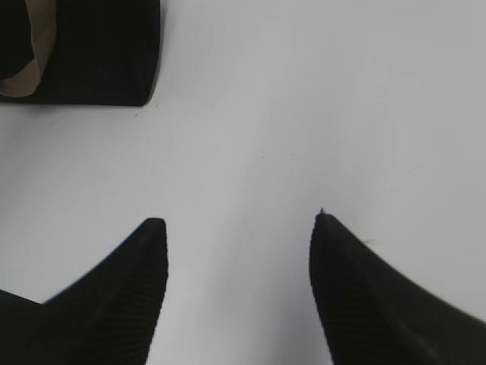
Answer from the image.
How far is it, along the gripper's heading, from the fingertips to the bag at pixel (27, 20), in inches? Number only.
10.8
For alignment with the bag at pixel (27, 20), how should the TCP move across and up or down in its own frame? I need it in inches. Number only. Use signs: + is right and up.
(-7.5, 2.1)
